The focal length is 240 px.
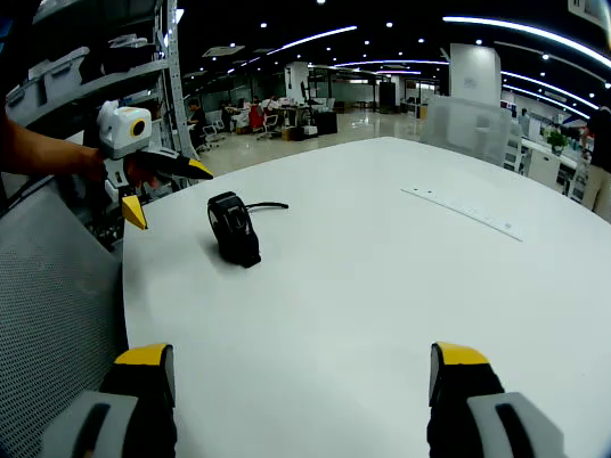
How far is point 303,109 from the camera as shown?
470.2 cm

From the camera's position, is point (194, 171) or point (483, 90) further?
point (483, 90)

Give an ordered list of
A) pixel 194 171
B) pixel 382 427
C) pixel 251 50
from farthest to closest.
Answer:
pixel 251 50 → pixel 194 171 → pixel 382 427

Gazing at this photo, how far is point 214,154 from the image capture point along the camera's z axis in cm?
412.3

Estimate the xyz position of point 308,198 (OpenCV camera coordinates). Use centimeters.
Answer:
(0.6, -6.2, 49.5)

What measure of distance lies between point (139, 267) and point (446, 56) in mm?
6145

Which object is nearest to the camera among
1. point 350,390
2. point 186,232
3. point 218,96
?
point 350,390

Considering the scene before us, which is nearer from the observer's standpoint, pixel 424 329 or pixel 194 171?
pixel 424 329

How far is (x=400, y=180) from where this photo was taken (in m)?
0.567

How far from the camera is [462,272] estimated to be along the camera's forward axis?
0.274 meters

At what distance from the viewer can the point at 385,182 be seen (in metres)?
0.553

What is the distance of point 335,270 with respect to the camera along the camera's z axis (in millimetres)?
303

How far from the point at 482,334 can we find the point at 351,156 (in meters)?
0.682

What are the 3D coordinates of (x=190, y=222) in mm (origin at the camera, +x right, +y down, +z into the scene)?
(-229, -13, 444)

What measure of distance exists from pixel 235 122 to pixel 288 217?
224.45 inches

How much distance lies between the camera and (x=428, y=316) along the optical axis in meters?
0.226

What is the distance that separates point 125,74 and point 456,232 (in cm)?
121.4

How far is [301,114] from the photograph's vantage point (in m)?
4.704

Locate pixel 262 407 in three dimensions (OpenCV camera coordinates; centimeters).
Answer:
(-3.5, 14.8, 15.9)

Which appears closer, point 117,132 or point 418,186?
point 117,132

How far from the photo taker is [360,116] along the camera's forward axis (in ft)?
17.261

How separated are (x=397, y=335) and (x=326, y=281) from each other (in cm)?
10.9

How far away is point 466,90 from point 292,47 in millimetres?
4178
